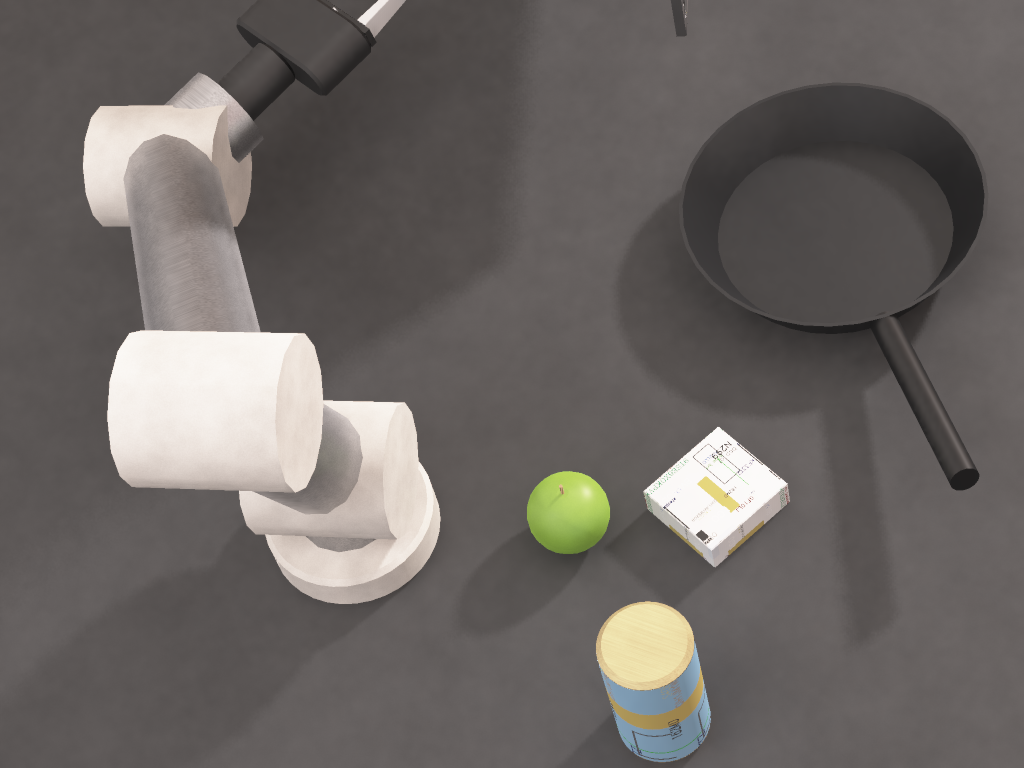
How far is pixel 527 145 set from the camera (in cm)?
197.7

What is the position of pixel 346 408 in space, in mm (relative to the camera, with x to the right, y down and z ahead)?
(-119, 18, 1695)

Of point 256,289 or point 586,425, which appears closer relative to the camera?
point 586,425

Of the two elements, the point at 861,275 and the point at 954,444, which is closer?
the point at 954,444

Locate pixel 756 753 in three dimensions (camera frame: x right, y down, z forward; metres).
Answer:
(0.170, 0.257, 1.638)

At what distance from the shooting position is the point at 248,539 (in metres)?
1.81

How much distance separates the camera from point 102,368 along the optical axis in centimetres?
192.1

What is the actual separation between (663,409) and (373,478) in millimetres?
265

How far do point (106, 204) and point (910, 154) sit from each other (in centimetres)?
64.8

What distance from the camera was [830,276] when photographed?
1.85 metres

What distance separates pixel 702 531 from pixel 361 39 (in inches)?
19.90

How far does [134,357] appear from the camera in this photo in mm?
1449

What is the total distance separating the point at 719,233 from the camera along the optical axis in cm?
188.7

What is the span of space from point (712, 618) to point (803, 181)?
0.40 meters

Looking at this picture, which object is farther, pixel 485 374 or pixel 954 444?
pixel 485 374

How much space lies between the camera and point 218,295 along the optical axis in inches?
61.24

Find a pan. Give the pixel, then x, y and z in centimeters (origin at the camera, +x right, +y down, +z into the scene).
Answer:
(841,223), at (26.3, -12.8, 187.3)

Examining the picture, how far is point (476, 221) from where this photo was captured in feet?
6.37
